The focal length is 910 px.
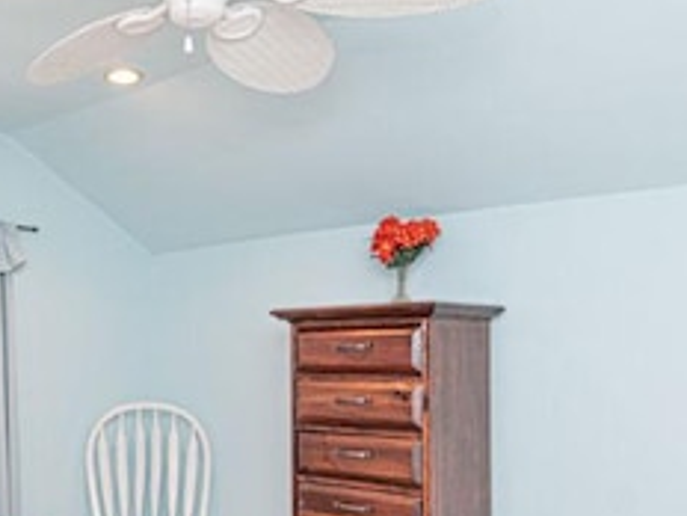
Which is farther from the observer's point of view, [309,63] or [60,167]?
[60,167]

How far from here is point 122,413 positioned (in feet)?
14.3

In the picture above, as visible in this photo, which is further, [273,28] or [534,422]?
[534,422]

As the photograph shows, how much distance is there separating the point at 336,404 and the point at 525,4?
4.74 ft

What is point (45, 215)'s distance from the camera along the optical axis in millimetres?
4326

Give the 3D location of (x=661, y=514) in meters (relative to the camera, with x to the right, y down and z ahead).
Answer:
(1.01, 0.85, 3.19)

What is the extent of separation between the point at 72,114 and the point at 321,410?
1718 millimetres

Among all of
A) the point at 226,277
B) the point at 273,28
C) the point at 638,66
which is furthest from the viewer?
the point at 226,277

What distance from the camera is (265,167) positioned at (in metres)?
3.94

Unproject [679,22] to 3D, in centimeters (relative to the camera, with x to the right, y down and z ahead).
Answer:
(88, -62, 283)

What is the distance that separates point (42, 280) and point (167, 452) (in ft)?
3.48

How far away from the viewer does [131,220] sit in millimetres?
4592

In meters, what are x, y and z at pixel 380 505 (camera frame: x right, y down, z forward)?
(0.12, 0.87, 3.21)

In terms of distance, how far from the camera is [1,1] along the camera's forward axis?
2795 millimetres

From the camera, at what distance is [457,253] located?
148 inches

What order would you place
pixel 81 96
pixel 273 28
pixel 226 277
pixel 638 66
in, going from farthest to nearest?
1. pixel 226 277
2. pixel 81 96
3. pixel 638 66
4. pixel 273 28

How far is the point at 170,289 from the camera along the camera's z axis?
185 inches

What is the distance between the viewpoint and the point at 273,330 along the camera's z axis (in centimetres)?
428

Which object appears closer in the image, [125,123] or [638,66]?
[638,66]

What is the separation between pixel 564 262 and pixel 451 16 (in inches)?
40.1

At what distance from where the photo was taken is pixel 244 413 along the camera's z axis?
4.34m

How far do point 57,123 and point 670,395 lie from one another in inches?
106

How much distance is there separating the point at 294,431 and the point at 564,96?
148 cm
